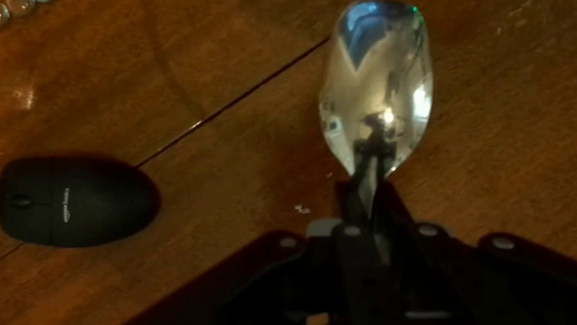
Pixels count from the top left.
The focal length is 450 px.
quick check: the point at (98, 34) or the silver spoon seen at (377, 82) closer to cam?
Should be the silver spoon seen at (377, 82).
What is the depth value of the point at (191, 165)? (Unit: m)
Close to 0.322 meters.
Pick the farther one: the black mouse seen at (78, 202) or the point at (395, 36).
Looks like the black mouse seen at (78, 202).
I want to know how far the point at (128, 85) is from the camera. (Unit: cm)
Maybe 31.9 centimeters.
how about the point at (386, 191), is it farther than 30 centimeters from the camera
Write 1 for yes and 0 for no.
0
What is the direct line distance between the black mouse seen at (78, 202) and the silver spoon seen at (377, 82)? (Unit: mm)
219 millimeters
